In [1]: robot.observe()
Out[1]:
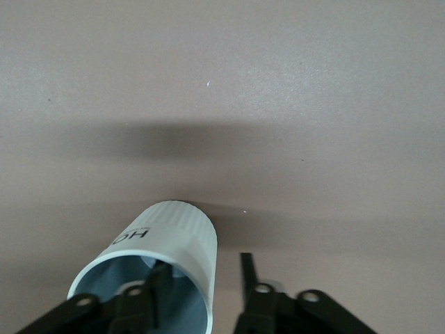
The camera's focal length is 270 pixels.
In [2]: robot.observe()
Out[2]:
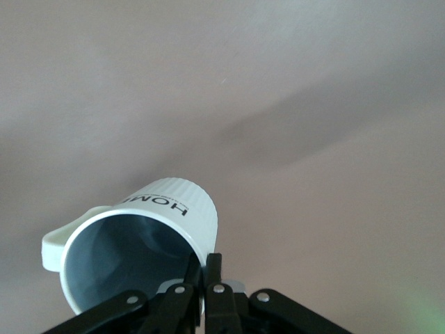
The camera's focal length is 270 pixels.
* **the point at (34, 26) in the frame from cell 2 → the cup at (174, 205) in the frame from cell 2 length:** 32.8 cm
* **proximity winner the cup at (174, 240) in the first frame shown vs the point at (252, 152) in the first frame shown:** The cup at (174, 240) in the first frame shown
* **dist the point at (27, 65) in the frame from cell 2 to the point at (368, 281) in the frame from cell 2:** 60.6 cm
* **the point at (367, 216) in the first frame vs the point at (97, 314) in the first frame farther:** The point at (367, 216) in the first frame
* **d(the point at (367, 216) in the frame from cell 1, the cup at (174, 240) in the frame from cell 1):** 17.4 cm
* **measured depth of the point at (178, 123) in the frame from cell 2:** 36.5 cm
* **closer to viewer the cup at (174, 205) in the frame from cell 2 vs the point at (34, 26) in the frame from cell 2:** The cup at (174, 205) in the frame from cell 2
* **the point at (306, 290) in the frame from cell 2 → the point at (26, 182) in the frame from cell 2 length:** 48.0 cm
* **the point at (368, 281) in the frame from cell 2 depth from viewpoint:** 45.6 cm
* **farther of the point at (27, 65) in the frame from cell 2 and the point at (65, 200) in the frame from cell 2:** The point at (65, 200) in the frame from cell 2
